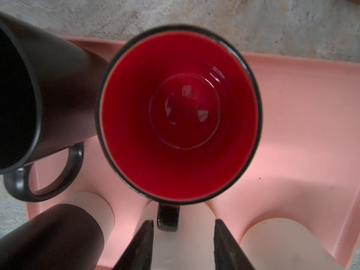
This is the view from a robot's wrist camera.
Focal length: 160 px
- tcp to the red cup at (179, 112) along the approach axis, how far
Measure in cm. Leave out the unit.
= 8.1
